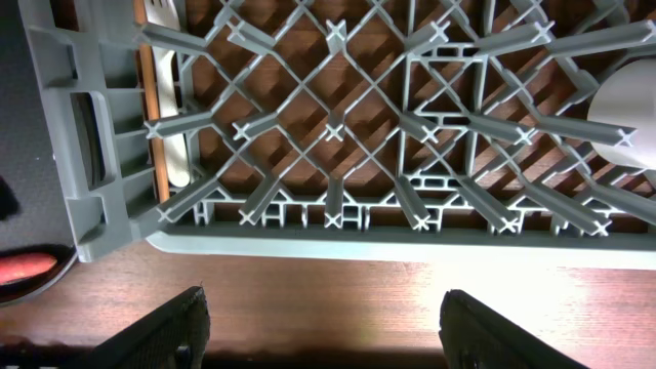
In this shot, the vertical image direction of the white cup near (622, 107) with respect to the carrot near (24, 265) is up.
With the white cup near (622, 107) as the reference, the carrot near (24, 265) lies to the left in the picture.
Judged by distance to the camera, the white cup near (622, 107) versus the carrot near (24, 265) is closer.
